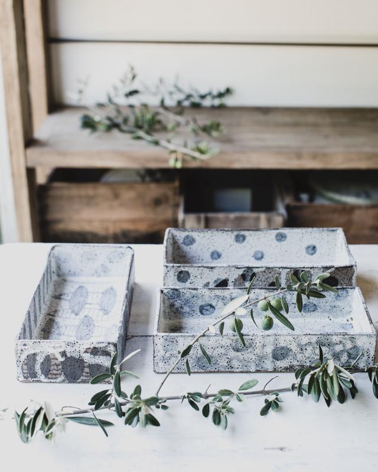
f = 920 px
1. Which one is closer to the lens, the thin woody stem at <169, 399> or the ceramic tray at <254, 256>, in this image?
the thin woody stem
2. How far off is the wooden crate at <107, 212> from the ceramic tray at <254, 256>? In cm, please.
approx. 81.8cm
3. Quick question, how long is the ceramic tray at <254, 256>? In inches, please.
approx. 12.4in
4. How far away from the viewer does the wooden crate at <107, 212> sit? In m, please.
approx. 2.314m
